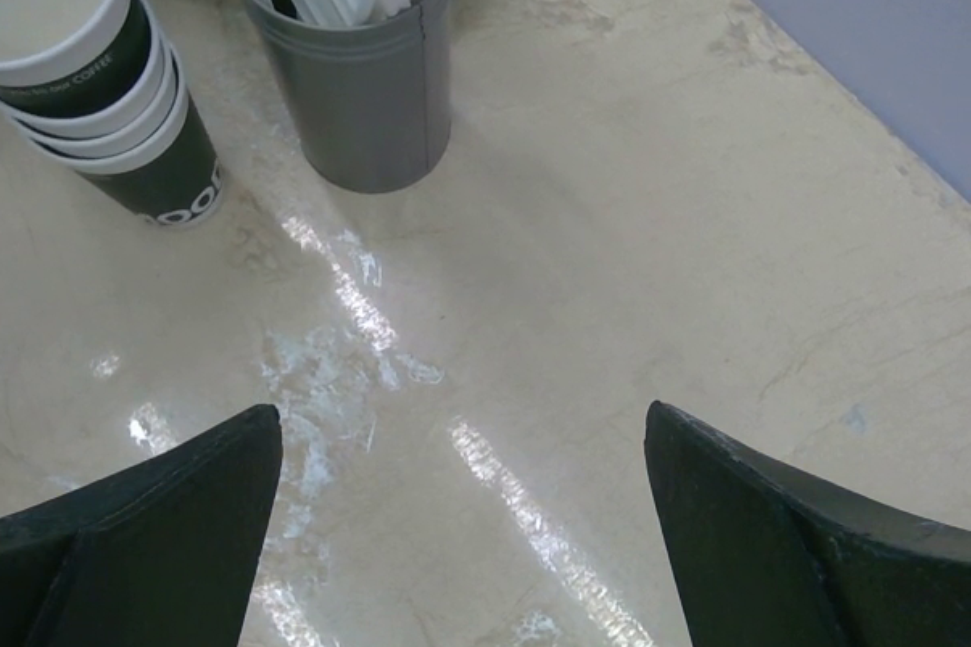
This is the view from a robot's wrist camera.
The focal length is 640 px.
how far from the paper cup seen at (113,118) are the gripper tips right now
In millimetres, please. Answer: Straight-line range from the fingertips to the paper cup seen at (113,118): 255 mm.
